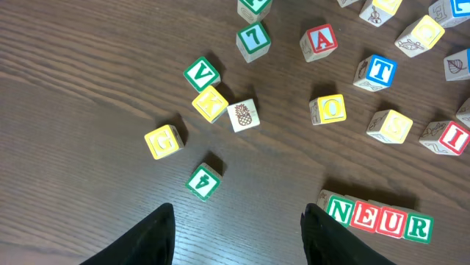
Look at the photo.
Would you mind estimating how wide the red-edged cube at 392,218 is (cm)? 3.1
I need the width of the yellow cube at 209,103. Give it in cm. 3.3
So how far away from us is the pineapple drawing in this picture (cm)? 26.4
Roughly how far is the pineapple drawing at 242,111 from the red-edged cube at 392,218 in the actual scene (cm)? 20.6
